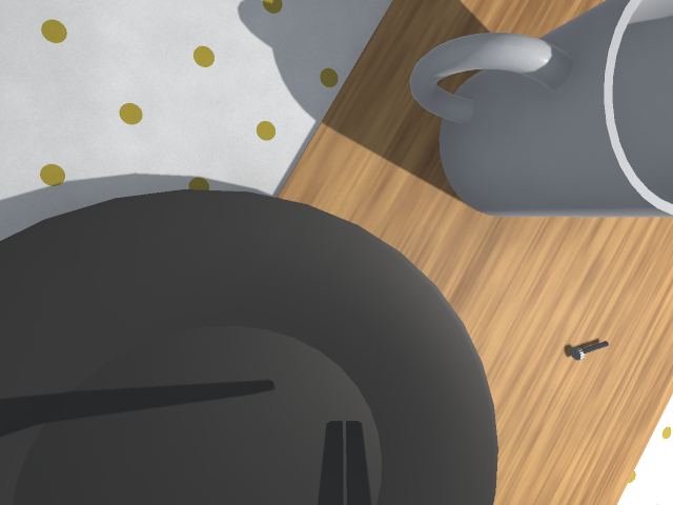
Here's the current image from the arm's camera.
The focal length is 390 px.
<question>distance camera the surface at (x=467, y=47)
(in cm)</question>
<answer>About 11.9 cm</answer>
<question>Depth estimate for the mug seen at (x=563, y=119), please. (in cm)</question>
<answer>About 12.3 cm</answer>
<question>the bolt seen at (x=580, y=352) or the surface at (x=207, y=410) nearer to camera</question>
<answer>The surface at (x=207, y=410)</answer>
